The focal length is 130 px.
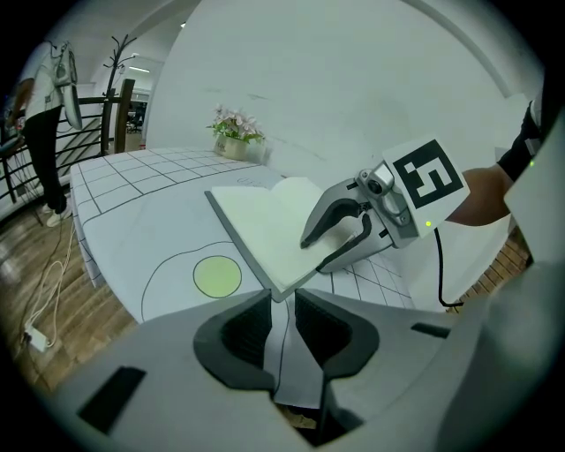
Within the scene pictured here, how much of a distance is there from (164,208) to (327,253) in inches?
9.79

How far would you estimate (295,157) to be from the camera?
0.551 meters

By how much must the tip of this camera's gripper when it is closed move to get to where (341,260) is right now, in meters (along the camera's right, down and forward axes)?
(0.064, -0.008, 0.045)

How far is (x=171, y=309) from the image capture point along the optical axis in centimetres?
7.3

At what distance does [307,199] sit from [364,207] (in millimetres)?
169

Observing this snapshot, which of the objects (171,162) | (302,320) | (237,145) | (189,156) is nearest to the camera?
(302,320)

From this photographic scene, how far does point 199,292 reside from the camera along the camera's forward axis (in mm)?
94

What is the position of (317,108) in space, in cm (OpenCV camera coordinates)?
(14.0, -48.8, 44.2)

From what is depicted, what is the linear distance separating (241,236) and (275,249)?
49mm

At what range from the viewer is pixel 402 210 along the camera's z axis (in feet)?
0.370

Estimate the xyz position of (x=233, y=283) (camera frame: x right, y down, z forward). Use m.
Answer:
(-0.047, 0.056, 0.115)

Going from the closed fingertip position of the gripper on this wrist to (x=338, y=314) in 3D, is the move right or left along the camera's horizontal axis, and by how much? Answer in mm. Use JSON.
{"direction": "right", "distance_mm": 20}

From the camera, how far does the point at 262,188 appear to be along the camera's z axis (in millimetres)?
325

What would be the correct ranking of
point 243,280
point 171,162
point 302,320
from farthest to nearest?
1. point 171,162
2. point 243,280
3. point 302,320

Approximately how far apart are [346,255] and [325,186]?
0.479 m

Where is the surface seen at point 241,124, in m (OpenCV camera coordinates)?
(-0.143, -0.340, 0.379)

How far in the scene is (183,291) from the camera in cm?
8.8

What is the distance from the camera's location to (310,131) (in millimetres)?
491

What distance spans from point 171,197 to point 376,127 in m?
0.707

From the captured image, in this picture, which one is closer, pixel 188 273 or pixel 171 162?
pixel 188 273

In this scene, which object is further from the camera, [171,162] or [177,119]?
[177,119]

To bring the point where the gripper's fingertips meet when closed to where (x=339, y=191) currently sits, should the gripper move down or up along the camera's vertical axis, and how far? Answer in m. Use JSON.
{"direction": "up", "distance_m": 0.098}

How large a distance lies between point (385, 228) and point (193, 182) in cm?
32.0

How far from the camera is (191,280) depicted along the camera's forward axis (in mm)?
99

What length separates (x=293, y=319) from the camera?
0.360 feet

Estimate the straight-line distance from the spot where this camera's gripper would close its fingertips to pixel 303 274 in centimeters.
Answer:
5.1

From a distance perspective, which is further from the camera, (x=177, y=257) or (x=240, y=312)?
(x=177, y=257)
